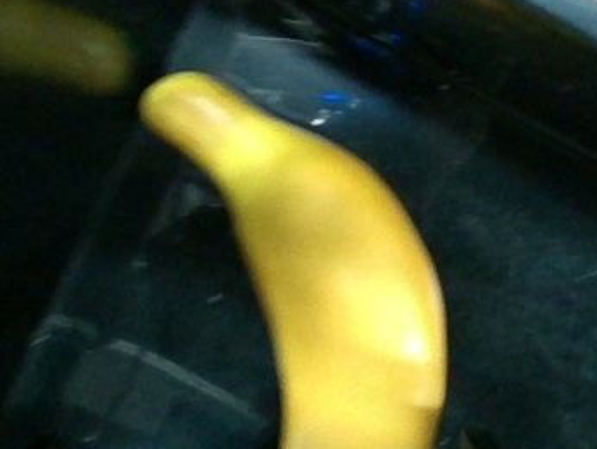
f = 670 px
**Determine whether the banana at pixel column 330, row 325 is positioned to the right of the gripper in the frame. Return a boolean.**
True

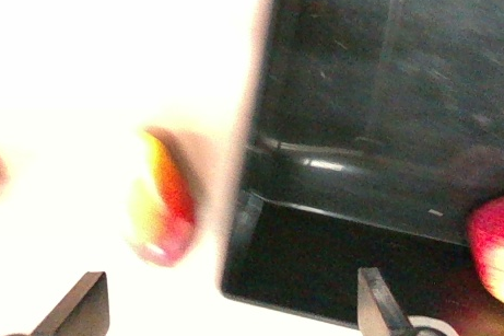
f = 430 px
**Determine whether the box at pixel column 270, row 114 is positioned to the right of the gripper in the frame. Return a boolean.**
True

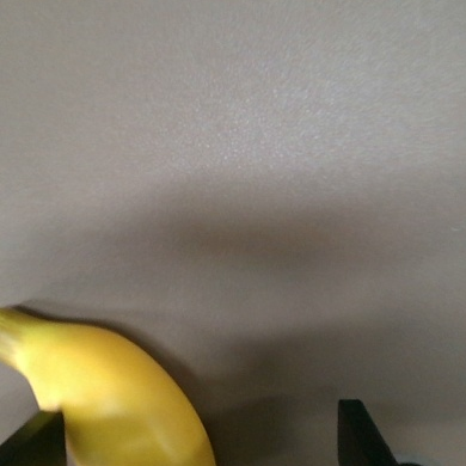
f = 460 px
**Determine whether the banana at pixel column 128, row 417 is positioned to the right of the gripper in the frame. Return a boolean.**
False

